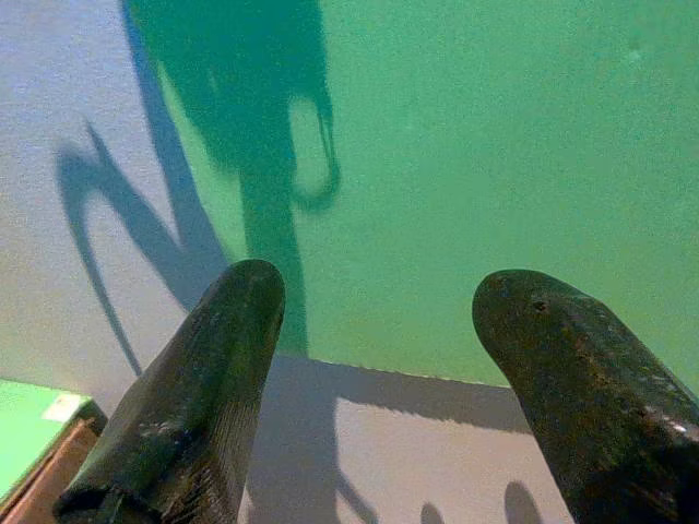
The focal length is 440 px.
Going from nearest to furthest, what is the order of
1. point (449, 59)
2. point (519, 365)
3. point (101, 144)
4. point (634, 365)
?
1. point (634, 365)
2. point (519, 365)
3. point (449, 59)
4. point (101, 144)

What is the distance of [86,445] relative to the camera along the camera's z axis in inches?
14.07

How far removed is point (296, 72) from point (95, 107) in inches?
4.99

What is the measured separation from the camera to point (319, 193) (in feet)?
0.59

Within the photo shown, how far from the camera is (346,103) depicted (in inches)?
6.15

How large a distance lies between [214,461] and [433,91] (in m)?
0.13

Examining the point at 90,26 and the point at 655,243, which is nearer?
the point at 655,243

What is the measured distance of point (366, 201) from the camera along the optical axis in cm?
17.5

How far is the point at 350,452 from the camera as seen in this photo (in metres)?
0.31

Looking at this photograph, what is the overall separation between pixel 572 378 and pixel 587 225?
0.10 m

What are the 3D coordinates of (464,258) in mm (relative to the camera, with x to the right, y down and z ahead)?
(44, 1, 172)

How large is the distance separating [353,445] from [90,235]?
218mm

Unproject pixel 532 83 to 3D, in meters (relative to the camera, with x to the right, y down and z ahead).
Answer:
(0.055, -0.052, 0.134)

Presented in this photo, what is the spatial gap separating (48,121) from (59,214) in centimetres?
6.2

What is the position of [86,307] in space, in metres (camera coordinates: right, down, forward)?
(-0.192, 0.037, 0.321)

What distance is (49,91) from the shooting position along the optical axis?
0.23 meters

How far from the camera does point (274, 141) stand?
0.568ft

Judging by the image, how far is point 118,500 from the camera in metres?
0.05

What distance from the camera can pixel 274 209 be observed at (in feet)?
0.63

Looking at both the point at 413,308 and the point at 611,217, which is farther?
the point at 413,308

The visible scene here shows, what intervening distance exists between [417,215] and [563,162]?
5.3cm

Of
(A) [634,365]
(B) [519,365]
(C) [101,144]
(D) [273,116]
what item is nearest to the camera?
(A) [634,365]
